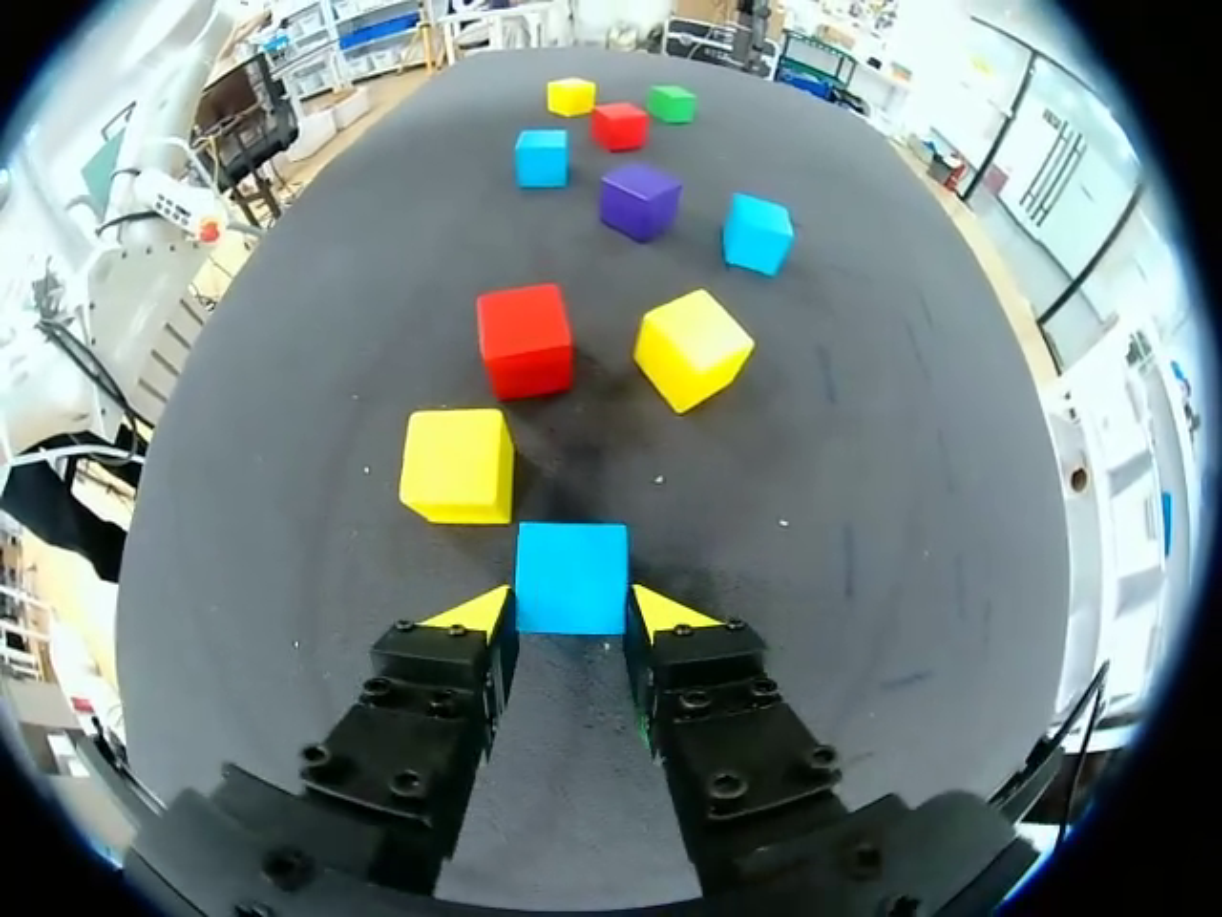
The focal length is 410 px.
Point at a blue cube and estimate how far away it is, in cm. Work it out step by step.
Location: (569, 581)
Edge pixels: (516, 579), (627, 579)
Apparent span = 627 - 516 = 111 px
Physical span ≈ 2.9 cm
Depth = focal length · physical span / apparent span = 410 · 2.9 / 111 = 10.7 cm
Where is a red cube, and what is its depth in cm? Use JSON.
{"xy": [524, 323], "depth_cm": 13.3}
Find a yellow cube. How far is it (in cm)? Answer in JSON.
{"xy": [694, 348], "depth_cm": 13.1}
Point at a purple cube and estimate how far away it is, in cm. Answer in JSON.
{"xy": [638, 201], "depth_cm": 17.1}
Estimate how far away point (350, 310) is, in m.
0.17
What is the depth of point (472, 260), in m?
0.19
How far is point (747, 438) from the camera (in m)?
0.15
